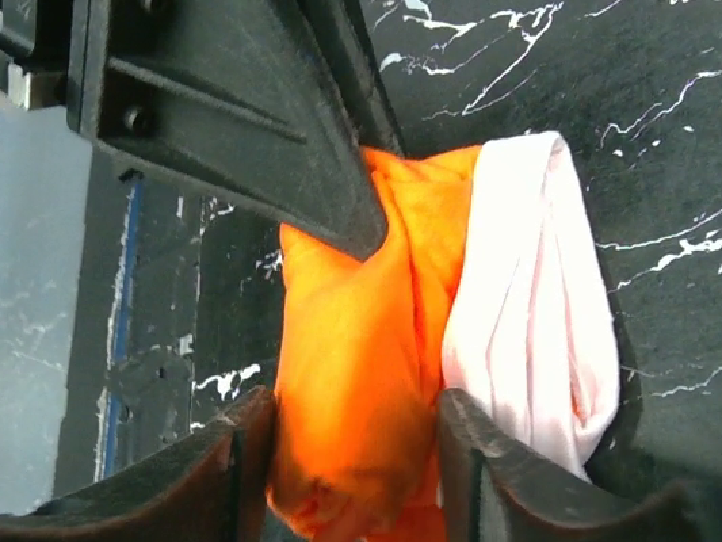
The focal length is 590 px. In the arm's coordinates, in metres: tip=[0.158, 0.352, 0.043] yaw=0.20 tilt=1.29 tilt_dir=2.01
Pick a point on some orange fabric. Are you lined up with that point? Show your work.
Orange fabric: pixel (354, 474)
Where the gripper would land if lowered straight down: (354, 400)
Offset right in the picture ~ 0.013 m
Offset up in the picture ~ -0.021 m
Picture right, in the arm's axes = (cos(yaw), sin(yaw)) = (cos(0.20), sin(0.20)) = (0.980, 0.199)
Picture up, in the arm's axes = (-sin(yaw), cos(yaw)) = (-0.199, 0.980)
Move = offset right * picture right + offset up * picture up = 0.013 * (0.980, 0.199) + (-0.021) * (-0.199, 0.980) = (0.017, -0.018) m
New position = tip + move = (0.158, 0.352) + (0.017, -0.018) = (0.175, 0.334) m
Length of the move = sqrt(0.017**2 + (-0.018)**2) = 0.025 m
Lined up (within 0.02 m)? 0.025 >= 0.02, so no
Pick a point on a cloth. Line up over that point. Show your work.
Cloth: pixel (382, 319)
Where the gripper would land if lowered straight down: (354, 400)
Offset right in the picture ~ 0.017 m
Offset up in the picture ~ 0.015 m
Picture right, in the arm's axes = (cos(yaw), sin(yaw)) = (cos(0.20), sin(0.20)) = (0.980, 0.199)
Picture up, in the arm's axes = (-sin(yaw), cos(yaw)) = (-0.199, 0.980)
Move = offset right * picture right + offset up * picture up = 0.017 * (0.980, 0.199) + 0.015 * (-0.199, 0.980) = (0.014, 0.018) m
New position = tip + move = (0.158, 0.352) + (0.014, 0.018) = (0.172, 0.370) m
Length of the move = sqrt(0.014**2 + 0.018**2) = 0.023 m
Already lined up (within 0.02 m)? 0.023 >= 0.02, so no
